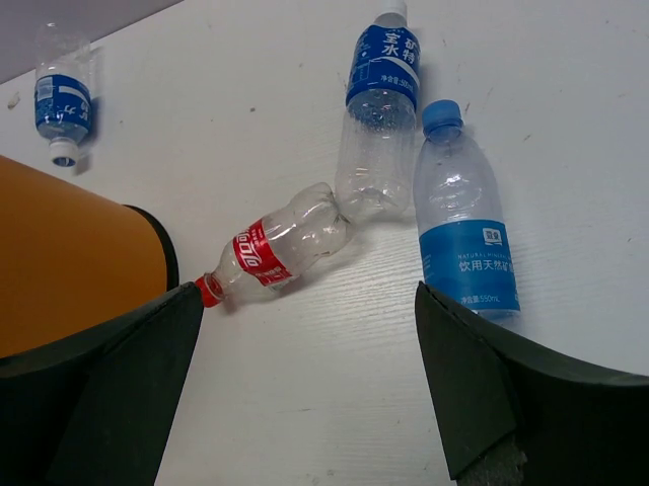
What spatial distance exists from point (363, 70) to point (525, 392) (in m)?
0.323

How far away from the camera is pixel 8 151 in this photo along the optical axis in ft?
2.005

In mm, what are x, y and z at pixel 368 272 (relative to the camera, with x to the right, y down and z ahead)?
(39, 21, 357)

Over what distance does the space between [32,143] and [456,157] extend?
2.032 feet

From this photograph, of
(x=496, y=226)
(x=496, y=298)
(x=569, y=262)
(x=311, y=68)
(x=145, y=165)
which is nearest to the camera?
(x=496, y=298)

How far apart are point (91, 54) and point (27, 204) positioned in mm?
416

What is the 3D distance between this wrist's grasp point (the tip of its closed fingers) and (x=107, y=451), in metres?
0.081

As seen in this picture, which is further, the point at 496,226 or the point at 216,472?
the point at 216,472

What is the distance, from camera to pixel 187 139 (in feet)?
1.576

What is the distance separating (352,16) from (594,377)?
0.467m

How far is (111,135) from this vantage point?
1.750 ft

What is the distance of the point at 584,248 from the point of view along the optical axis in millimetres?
300

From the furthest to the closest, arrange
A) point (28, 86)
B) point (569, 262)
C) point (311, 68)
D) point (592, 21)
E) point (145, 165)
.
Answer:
point (28, 86) > point (145, 165) > point (311, 68) > point (592, 21) > point (569, 262)

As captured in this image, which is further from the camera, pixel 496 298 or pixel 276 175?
pixel 276 175

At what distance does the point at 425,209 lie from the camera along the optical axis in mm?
304

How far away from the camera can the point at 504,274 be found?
26.5 cm

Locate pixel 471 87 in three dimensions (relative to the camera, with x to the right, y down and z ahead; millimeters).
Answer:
(136, -151, 367)

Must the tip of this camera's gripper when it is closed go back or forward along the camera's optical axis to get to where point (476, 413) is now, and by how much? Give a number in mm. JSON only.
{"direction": "back", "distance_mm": 59}

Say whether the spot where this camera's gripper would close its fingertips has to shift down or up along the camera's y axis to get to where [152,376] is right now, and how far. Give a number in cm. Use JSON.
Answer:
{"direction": "down", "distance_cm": 1.8}

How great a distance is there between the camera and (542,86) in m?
0.344

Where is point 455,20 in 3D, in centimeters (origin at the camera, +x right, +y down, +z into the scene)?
(13.1, -22.8, 39.2)

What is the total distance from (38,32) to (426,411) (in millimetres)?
731

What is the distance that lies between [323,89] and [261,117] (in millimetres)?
78

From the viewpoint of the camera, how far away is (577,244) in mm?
303

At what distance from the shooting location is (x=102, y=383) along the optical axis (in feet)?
0.273

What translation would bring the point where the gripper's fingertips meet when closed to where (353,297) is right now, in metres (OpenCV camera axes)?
(0.032, 0.026, 0.207)
